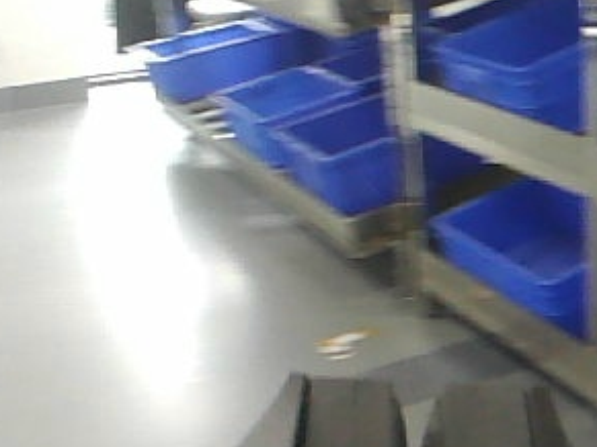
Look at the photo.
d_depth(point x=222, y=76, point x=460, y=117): 1.46 meters
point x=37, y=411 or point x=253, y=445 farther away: Point x=37, y=411
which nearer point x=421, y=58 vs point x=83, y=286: Point x=421, y=58
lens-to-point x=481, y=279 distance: 2.05 meters
